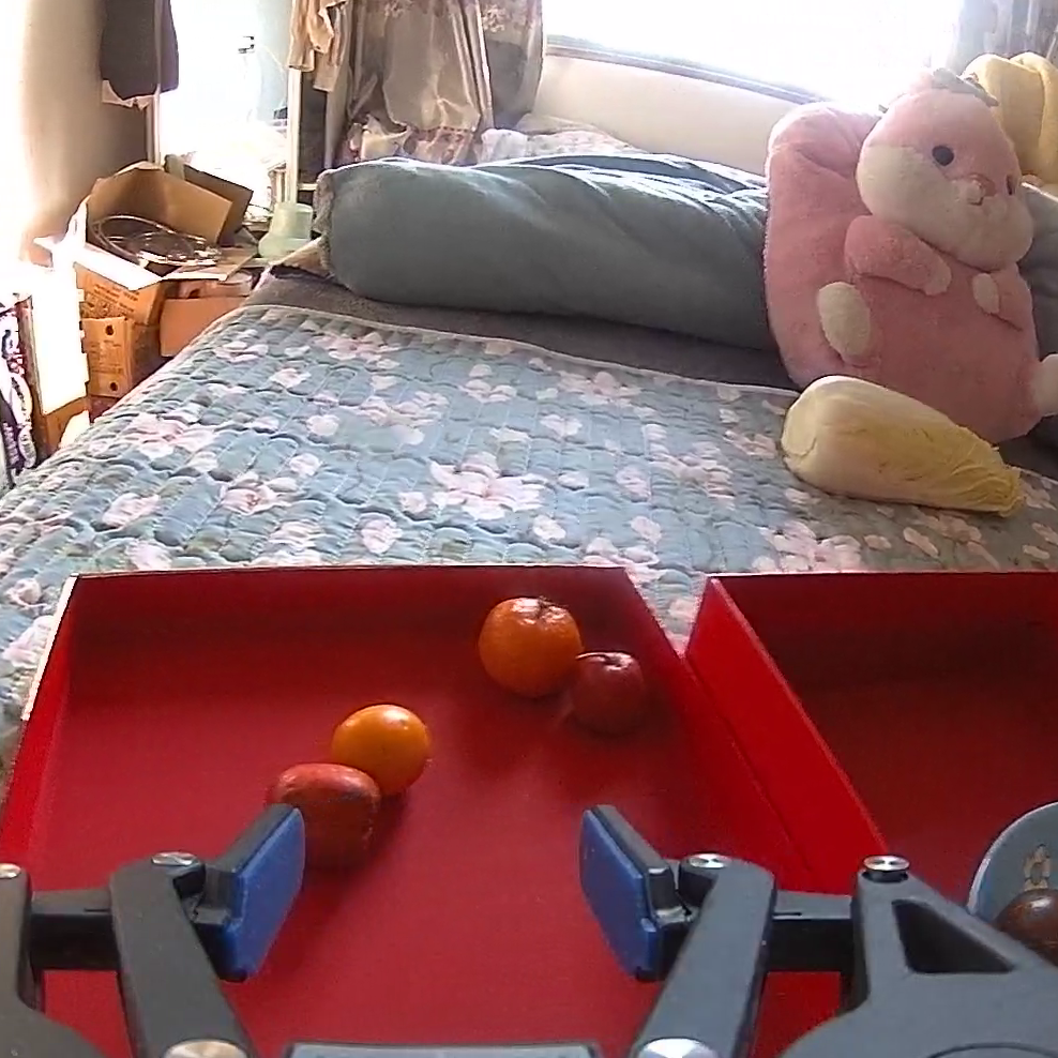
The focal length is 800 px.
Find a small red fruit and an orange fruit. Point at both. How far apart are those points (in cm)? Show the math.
Small red fruit: pixel (610, 693), depth ≈ 29.8 cm
Orange fruit: pixel (381, 747), depth ≈ 26.1 cm
Difference in the image plane ≈ 8.5 cm
Depth difference = 29.8 - 26.1 = 3.7 cm
Total distance = √(difference in the image plane² + depth difference²) = √(8.5² + 3.7²) = 9.3 cm
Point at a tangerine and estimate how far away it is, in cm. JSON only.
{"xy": [529, 646], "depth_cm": 30.8}
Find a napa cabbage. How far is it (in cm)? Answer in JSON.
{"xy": [897, 461], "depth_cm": 48.2}
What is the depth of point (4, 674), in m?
0.297
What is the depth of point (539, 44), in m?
1.819
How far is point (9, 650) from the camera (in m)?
0.308
